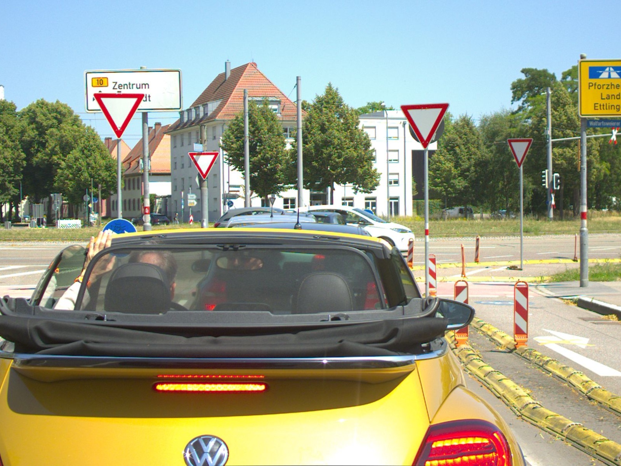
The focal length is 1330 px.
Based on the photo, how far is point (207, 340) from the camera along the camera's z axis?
3760 millimetres

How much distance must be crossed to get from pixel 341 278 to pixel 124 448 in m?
1.45

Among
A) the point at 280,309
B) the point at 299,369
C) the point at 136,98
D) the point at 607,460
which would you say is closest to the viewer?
the point at 299,369

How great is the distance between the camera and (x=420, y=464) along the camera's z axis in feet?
11.2

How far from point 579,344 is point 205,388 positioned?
12.6 meters

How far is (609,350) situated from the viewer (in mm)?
14909

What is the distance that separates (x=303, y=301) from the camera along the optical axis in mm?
4581

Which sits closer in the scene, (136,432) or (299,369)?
(136,432)

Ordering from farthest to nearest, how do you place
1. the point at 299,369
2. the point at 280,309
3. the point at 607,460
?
the point at 607,460
the point at 280,309
the point at 299,369

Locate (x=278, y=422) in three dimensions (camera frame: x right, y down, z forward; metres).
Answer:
(-0.08, 0.48, 3.41)

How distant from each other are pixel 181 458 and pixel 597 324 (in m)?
15.8

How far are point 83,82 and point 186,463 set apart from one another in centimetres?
2269

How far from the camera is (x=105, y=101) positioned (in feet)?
82.9

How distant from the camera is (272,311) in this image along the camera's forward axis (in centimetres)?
460

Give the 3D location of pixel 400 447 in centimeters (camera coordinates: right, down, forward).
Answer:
(23, 55, 343)

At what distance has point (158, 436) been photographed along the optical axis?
3.41 m

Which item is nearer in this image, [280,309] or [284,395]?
[284,395]

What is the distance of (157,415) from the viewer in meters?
3.44

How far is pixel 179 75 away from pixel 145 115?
4363 millimetres

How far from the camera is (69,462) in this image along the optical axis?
3.33 m

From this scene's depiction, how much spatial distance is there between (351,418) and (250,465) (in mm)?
320

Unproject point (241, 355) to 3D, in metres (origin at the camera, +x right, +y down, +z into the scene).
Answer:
(-0.19, 0.33, 3.63)
